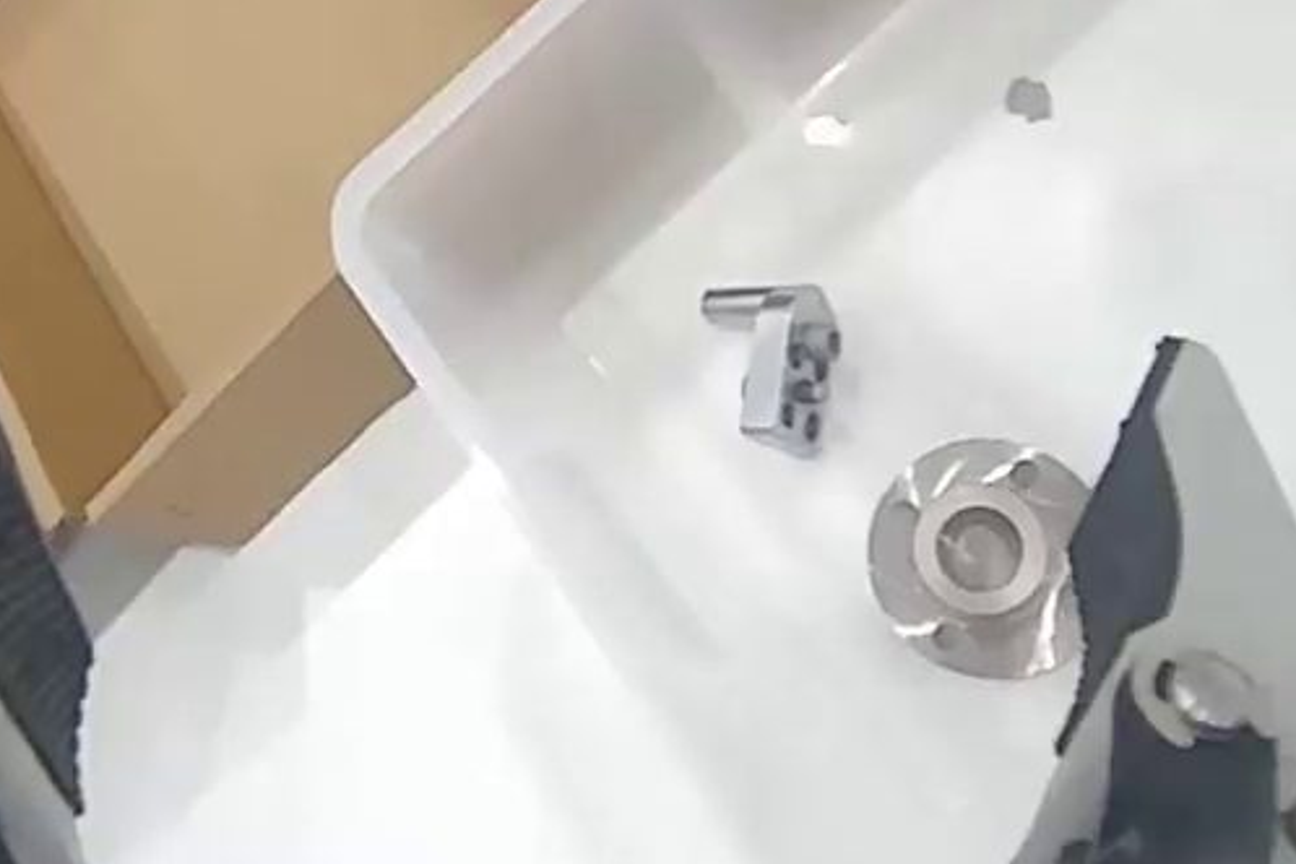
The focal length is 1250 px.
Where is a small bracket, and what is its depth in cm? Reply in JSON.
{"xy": [782, 365], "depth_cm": 31.2}
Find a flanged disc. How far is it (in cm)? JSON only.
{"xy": [969, 553], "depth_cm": 28.8}
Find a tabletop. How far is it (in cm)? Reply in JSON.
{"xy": [386, 729], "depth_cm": 35.7}
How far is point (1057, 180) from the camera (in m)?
0.312
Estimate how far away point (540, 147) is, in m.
0.324
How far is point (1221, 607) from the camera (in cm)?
9.0
